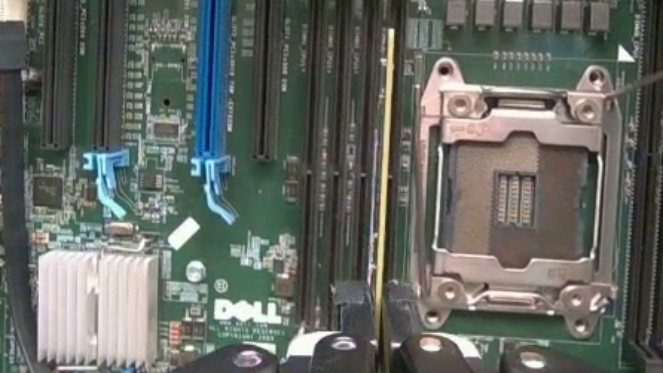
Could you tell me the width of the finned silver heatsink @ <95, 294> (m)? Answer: 0.046m
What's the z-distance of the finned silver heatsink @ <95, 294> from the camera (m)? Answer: 0.225m
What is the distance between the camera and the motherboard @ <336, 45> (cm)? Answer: 22.2cm
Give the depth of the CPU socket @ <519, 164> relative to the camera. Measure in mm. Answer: 219mm
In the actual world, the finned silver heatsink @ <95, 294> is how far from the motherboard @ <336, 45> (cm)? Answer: 13.4cm
